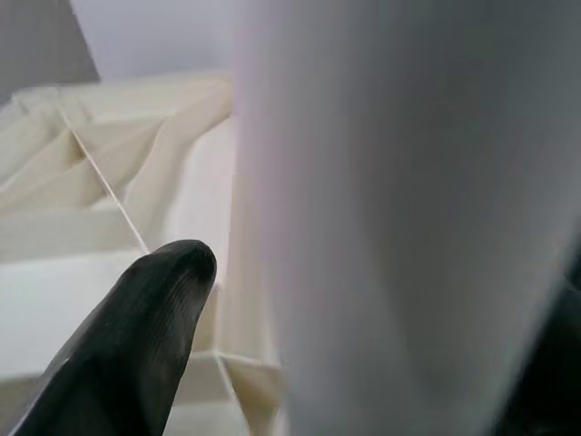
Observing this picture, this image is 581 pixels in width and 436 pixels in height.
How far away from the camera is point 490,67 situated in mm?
68

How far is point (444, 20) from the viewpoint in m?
0.06

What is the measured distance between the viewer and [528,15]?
76 millimetres

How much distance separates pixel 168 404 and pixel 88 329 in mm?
20

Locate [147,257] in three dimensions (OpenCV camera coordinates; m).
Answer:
(-0.031, 0.009, 0.081)

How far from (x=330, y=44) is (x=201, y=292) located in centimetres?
6.6

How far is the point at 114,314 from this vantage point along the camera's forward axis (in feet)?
0.20

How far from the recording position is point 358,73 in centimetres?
8.2

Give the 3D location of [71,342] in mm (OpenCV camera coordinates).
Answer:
(-35, 21, 59)

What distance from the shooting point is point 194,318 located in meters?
0.08

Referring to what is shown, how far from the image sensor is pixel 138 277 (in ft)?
0.23

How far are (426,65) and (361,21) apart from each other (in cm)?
2.2

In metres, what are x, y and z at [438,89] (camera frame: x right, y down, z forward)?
(0.028, -0.023, 0.068)

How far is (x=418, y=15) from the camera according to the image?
2.51 inches

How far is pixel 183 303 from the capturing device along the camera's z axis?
74 mm
